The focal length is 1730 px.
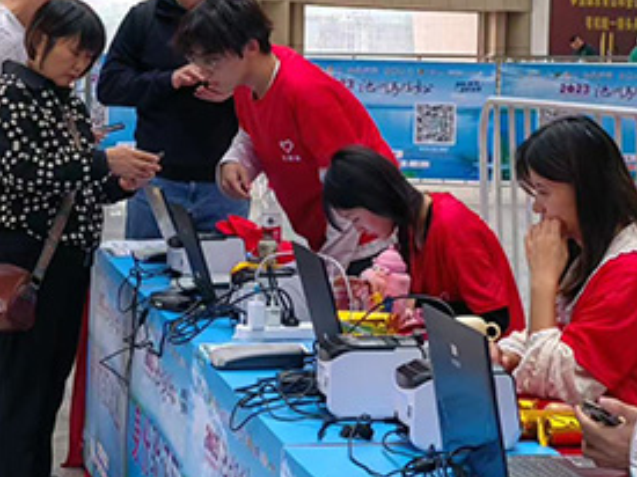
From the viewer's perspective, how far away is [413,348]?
9.81ft

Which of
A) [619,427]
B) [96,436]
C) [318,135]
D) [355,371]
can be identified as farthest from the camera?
[96,436]

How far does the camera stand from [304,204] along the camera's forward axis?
4.48m

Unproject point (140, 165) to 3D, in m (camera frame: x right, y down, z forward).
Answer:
(-0.45, -0.18, 4.41)

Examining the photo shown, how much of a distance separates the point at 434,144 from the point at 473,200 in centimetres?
50

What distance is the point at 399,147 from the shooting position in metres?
12.2

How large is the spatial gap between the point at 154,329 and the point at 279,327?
527 millimetres

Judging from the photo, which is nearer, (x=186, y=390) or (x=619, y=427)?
(x=619, y=427)

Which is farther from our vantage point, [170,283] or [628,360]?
[170,283]

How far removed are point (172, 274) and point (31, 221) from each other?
55 centimetres

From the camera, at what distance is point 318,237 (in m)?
4.53

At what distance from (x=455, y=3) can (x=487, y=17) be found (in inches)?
54.4

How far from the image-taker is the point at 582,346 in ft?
9.78

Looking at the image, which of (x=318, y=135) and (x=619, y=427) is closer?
(x=619, y=427)

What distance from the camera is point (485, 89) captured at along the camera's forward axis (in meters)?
12.2

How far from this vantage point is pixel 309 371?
3260 mm

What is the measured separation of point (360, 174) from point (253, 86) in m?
0.78

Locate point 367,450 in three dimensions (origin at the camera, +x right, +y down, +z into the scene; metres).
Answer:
(0.08, 0.33, 2.70)

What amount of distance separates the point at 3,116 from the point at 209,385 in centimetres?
106

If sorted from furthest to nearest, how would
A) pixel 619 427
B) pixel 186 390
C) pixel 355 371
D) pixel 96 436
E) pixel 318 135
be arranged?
pixel 96 436 > pixel 318 135 > pixel 186 390 > pixel 355 371 > pixel 619 427

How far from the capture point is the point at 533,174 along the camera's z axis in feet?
10.3

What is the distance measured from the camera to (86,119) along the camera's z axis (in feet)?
14.2

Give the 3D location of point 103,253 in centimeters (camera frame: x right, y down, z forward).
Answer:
(-63, 4, 513)
